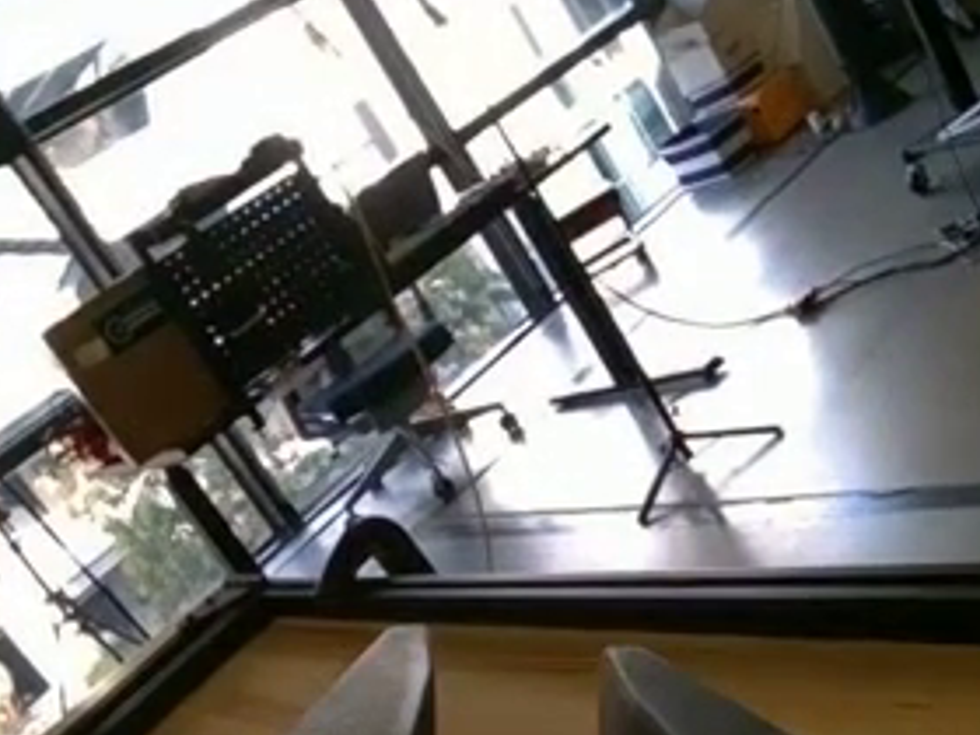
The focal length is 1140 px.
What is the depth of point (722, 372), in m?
3.311
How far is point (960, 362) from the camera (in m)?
2.530
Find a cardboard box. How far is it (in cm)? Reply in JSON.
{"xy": [141, 372], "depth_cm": 250.5}
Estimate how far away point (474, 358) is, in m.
4.248
